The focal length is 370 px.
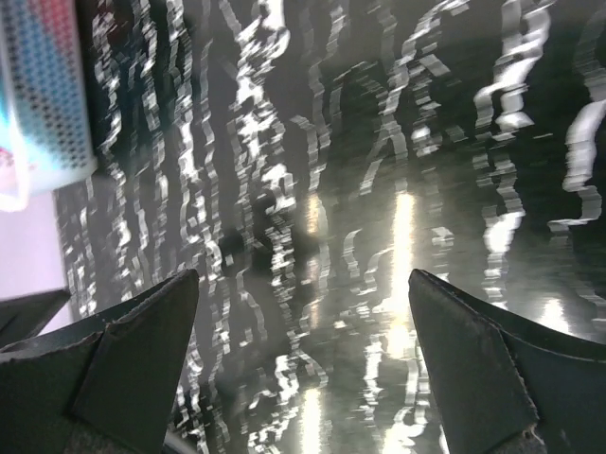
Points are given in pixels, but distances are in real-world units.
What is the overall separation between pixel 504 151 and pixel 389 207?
0.09 metres

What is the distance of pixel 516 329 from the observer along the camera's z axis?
0.09 meters

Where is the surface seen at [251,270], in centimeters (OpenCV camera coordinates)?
(-5.7, 4.0, 38.2)

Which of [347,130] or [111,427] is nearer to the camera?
[111,427]

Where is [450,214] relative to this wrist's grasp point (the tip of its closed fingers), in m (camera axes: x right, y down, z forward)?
(0.100, -0.031, 0.105)

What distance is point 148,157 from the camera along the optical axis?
45.7 centimetres

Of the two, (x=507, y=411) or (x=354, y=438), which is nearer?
(x=507, y=411)

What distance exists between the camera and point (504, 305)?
9.58 inches

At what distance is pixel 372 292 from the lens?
301mm

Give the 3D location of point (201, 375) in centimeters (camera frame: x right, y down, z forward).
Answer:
(-13.5, 18.6, 47.3)

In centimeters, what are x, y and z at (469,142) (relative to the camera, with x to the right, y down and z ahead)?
(10.5, -5.8, 23.9)

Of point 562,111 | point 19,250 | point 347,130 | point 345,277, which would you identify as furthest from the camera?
point 19,250

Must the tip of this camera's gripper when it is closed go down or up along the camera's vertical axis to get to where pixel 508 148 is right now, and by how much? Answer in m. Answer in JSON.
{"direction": "up", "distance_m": 0.070}

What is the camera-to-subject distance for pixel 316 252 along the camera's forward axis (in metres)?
0.33

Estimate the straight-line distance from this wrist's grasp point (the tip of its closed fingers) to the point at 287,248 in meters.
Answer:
0.20

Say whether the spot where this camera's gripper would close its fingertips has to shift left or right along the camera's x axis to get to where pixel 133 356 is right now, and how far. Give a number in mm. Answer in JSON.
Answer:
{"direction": "left", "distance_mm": 43}

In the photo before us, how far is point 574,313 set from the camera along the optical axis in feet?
0.72

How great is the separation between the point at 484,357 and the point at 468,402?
0.02 meters

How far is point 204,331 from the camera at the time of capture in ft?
1.48

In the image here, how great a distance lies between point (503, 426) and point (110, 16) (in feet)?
1.85

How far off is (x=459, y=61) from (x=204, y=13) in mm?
255

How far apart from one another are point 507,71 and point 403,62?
0.220 ft

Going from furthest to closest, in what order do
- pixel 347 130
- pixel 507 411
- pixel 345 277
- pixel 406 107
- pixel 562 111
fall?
1. pixel 345 277
2. pixel 347 130
3. pixel 406 107
4. pixel 562 111
5. pixel 507 411

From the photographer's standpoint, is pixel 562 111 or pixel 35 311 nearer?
pixel 562 111

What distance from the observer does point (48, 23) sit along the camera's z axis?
0.46 metres

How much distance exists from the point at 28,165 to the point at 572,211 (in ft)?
1.81

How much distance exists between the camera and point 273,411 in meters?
0.40
